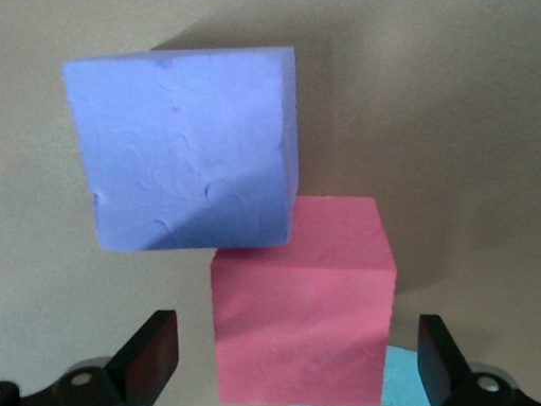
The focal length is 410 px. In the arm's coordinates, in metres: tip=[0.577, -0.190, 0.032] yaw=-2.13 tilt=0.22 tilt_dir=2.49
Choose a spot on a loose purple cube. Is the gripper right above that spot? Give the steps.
Loose purple cube: pixel (188, 160)
Spot straight below the gripper: (298, 335)
Error right in the picture ≈ -0.027 m
Error up in the picture ≈ 0.079 m
Picture right, in the arm's axes = (cos(yaw), sin(yaw)) = (cos(-2.13), sin(-2.13)) = (-0.531, -0.848)
Picture up, in the arm's axes = (-sin(yaw), cos(yaw)) = (0.848, -0.531)
Move = error right × picture right + error up × picture up = -0.027 × (-0.531, -0.848) + 0.079 × (0.848, -0.531) = (0.081, -0.019) m
New position = tip + move = (0.577, -0.190) + (0.081, -0.019) = (0.658, -0.209) m
Distance to move = √(0.081² + (-0.019)²) = 0.083 m
Lined up (within 0.02 m)? 0.083 ≥ 0.02, so no
